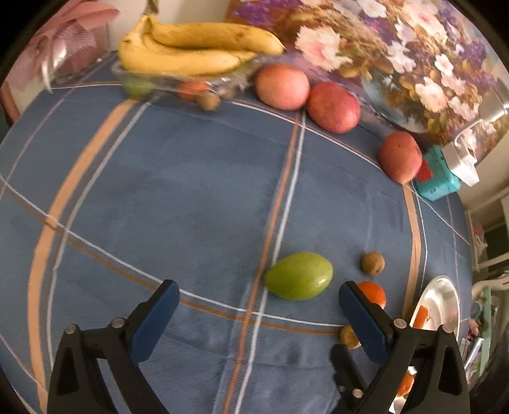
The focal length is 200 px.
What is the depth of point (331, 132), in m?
0.23
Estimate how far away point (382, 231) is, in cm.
19.9
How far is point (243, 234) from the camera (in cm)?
16.0
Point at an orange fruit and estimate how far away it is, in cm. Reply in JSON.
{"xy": [372, 291], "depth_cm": 14.4}
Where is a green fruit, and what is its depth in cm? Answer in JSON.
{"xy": [299, 276], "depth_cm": 13.1}
